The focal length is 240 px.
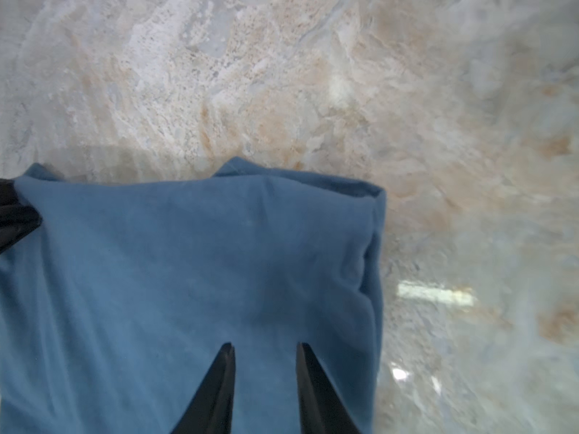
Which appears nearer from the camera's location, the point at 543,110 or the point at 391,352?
the point at 543,110

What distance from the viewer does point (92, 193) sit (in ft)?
0.433

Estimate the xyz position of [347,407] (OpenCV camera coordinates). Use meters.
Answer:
(0.027, 0.084, 0.117)

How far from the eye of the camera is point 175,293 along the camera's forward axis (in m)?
0.131

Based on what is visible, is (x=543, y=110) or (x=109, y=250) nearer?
(x=543, y=110)

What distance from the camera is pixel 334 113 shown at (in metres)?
0.109

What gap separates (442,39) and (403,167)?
0.046m

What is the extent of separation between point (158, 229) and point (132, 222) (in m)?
0.016

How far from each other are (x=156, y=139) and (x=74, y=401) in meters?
0.170

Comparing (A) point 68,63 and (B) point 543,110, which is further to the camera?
(A) point 68,63

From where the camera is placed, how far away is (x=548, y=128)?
0.306 feet

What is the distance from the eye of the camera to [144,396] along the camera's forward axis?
14.0 centimetres

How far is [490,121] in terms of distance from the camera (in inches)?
3.80

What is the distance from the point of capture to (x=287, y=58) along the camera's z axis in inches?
4.35

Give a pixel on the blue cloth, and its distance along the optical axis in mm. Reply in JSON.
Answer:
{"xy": [181, 263], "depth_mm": 128}

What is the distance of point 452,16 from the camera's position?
0.095 m

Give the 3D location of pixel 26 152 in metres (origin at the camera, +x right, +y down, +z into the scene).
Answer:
(-0.185, -0.042, 0.157)

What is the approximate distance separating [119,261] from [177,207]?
2.01 inches
